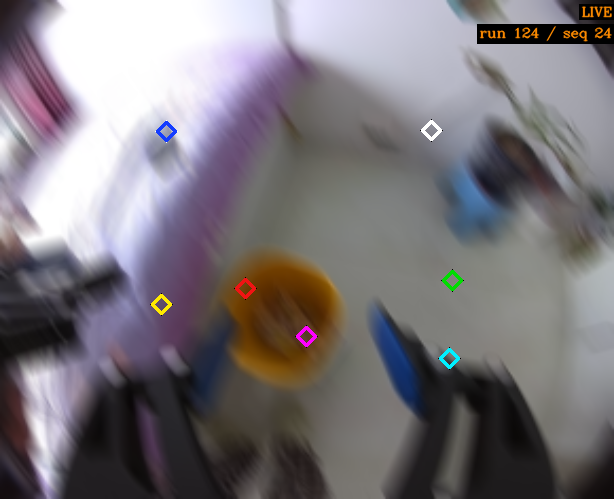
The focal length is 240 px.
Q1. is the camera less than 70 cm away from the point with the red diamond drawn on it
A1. yes

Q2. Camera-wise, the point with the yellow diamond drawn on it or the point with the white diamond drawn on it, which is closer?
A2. the point with the yellow diamond drawn on it

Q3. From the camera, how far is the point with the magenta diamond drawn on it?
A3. 56 cm

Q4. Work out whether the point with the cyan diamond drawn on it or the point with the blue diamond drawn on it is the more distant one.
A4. the point with the cyan diamond drawn on it

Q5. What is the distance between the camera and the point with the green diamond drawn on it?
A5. 77 cm

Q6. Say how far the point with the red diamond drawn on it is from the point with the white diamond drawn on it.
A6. 94 cm

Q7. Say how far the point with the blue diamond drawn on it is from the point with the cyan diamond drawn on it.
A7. 115 cm

